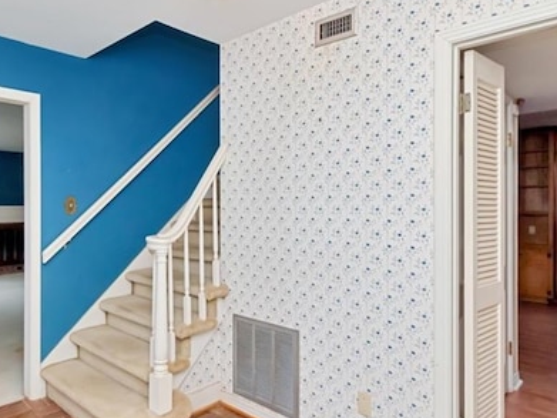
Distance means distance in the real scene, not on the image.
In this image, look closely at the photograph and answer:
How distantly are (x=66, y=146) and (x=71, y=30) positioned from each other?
805 mm

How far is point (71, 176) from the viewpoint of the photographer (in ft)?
9.76

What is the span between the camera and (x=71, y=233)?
2.93m

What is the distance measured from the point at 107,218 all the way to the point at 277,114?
162 cm

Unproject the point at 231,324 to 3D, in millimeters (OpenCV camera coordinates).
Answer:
(-326, 782, 2819)

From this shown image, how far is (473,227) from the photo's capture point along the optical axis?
2.08 m

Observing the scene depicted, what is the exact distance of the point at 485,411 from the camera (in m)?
2.17

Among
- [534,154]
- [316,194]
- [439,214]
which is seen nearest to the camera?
[439,214]

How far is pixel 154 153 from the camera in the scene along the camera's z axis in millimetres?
3558

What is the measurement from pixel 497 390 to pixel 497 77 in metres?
1.58

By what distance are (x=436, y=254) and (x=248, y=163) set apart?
1.28m

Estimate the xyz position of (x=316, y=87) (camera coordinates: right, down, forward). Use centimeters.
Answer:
(20, -66, 243)

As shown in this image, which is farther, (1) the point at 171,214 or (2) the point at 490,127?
(1) the point at 171,214

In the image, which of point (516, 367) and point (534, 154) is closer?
point (516, 367)

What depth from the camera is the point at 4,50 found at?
260 cm

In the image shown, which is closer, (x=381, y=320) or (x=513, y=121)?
(x=381, y=320)

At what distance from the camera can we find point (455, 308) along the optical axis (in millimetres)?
1985

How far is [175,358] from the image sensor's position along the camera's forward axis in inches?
99.2

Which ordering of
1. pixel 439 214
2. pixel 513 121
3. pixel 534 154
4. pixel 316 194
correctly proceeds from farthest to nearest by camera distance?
pixel 534 154, pixel 513 121, pixel 316 194, pixel 439 214

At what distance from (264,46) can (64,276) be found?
211cm

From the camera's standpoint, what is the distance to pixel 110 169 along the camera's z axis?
324 cm

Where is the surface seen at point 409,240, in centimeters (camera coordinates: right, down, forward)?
(59, 15, 207)

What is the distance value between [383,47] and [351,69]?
0.18m
